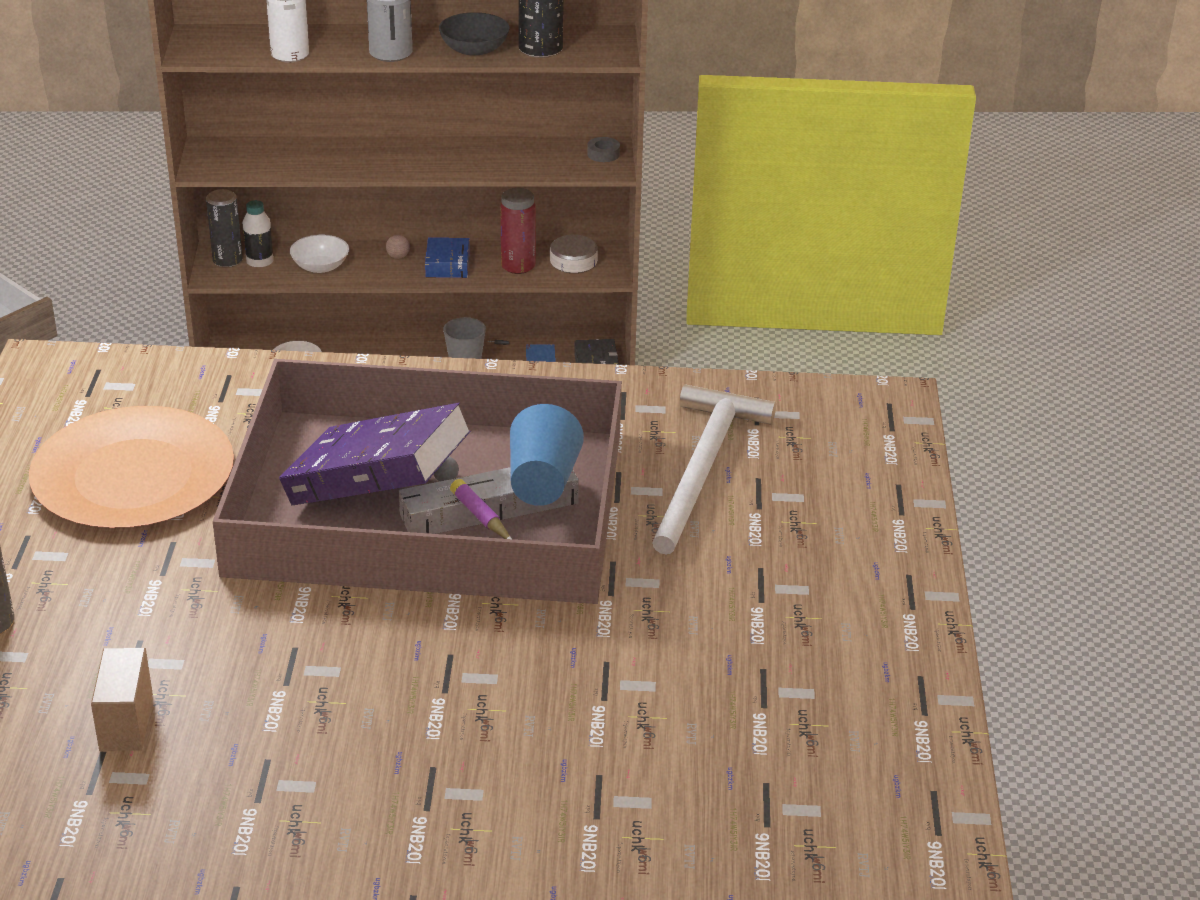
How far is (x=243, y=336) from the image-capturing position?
3.86m

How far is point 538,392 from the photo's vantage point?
2.35 meters

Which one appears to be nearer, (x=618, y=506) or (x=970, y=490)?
(x=618, y=506)

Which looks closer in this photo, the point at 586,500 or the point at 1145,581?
the point at 586,500

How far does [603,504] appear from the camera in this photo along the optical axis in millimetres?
2152

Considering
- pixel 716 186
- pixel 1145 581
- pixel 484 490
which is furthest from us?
pixel 716 186

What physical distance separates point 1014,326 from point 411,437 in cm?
205.4

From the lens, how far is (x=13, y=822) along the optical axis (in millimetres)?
1880

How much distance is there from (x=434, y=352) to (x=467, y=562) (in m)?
1.76

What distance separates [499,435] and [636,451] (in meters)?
0.16

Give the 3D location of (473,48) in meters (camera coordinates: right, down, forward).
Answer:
(-0.207, -0.658, 3.367)

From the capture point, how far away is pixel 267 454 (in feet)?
7.64

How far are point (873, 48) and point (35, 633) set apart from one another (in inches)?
116.65

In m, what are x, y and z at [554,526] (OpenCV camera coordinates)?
(-0.049, 0.083, 2.236)

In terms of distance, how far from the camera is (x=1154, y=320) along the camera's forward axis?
157.33 inches

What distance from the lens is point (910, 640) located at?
210.3cm

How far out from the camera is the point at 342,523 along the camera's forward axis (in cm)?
223.3
